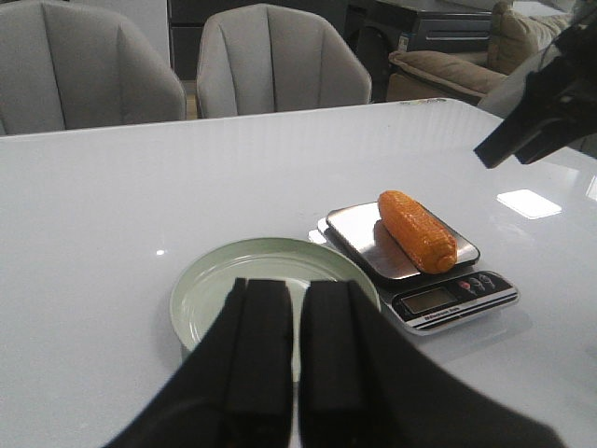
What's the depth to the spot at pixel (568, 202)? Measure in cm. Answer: 71.6 centimeters
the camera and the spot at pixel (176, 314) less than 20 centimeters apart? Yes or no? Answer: No
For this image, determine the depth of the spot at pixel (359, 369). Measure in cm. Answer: 8.3 centimeters
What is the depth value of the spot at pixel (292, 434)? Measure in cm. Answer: 31.6 centimeters
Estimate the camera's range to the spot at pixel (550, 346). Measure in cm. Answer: 44.7 centimeters
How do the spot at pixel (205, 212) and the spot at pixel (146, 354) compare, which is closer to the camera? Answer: The spot at pixel (146, 354)
